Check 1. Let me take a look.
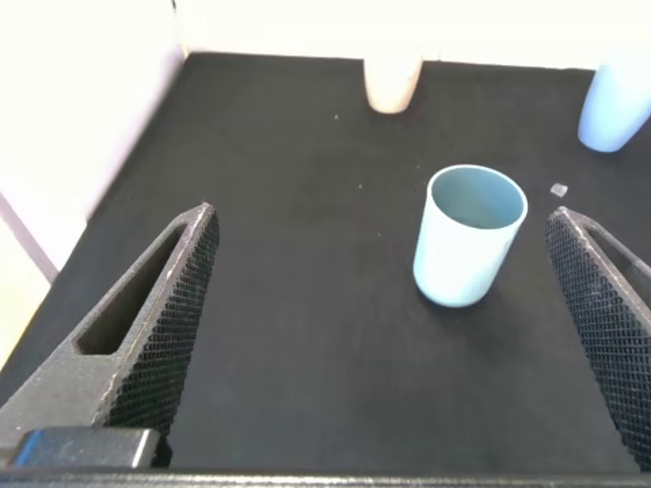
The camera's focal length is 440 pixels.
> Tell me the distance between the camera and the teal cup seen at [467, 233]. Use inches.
Approximately 11.5 inches
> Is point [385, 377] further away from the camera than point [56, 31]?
No
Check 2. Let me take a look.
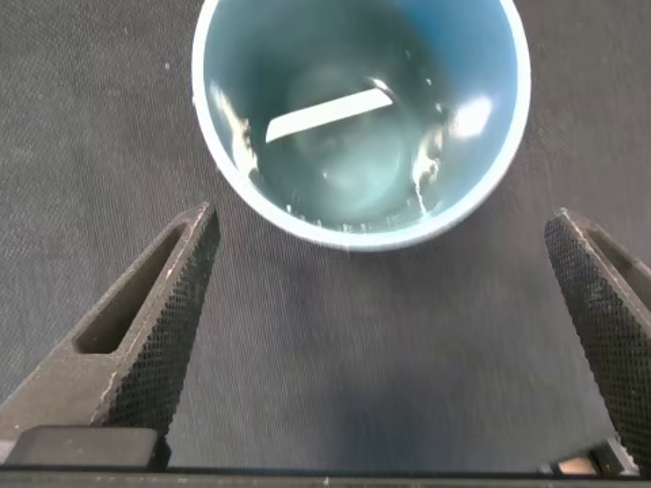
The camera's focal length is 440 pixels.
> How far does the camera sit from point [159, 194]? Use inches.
Approximately 7.4 inches
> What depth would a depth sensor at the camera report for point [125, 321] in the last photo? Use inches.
Approximately 3.4 inches
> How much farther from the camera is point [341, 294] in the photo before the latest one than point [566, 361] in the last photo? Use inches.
7.1 inches
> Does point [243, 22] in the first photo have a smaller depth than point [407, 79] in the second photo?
No
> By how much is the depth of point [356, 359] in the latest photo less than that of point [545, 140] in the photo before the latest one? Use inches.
13.0 inches
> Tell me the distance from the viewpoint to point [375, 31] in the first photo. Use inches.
Approximately 25.7 inches
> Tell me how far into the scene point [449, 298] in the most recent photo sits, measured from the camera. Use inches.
Approximately 7.5 inches
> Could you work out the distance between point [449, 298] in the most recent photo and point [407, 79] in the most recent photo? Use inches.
Approximately 3.7 inches
